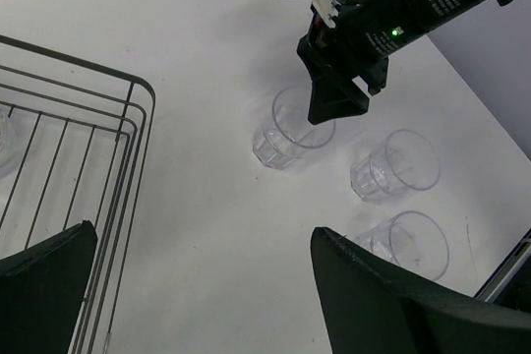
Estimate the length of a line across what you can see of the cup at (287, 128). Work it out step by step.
Actual span ~ 8.4 cm
Endpoints: (271, 105), (305, 153)
Span in the image = sqrt((305 - 271)**2 + (153 - 105)**2) = 59 px
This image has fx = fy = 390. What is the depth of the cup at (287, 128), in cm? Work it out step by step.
Depth = focal length * actual span / span in the image = 390 * 8.4 / 59 = 55.5 cm
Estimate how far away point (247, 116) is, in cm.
53.9
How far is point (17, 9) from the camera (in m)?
0.496
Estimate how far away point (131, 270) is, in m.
0.426
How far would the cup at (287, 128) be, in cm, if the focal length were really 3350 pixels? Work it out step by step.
Depth = focal length * actual span / span in the image = 3350 * 8.4 / 59 = 476.9 cm
